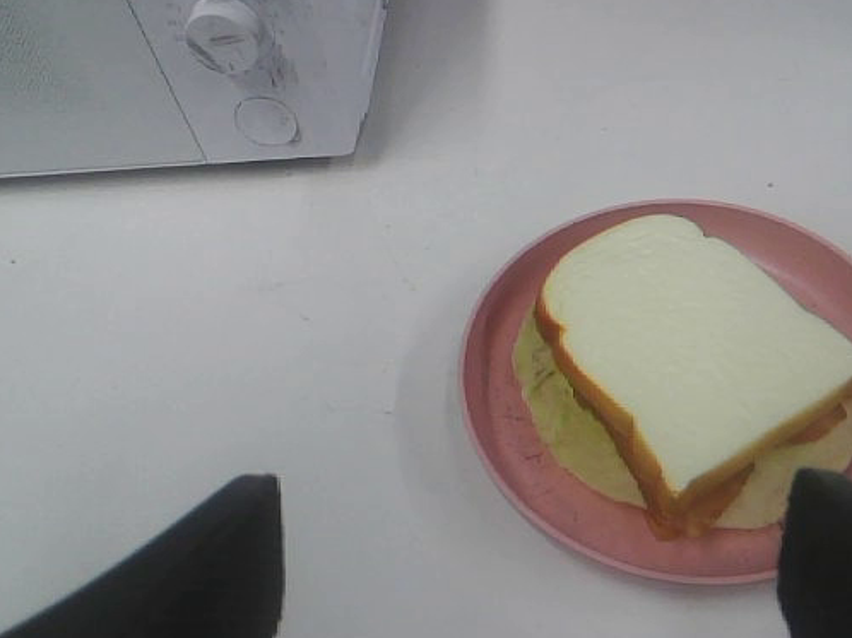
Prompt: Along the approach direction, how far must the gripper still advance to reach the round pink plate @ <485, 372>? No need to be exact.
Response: ~28 cm

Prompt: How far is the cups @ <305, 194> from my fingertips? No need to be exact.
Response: I can't tell, because I don't see any cups.

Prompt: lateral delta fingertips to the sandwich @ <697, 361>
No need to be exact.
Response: right: 8 cm

